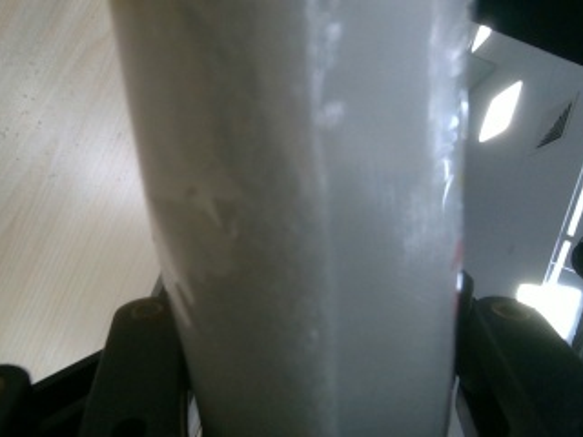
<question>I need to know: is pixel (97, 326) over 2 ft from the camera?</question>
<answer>no</answer>
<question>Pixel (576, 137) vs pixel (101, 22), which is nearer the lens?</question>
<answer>pixel (101, 22)</answer>
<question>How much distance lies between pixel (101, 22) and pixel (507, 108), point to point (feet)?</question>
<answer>10.1 ft</answer>
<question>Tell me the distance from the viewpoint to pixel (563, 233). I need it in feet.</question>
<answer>7.5 ft</answer>
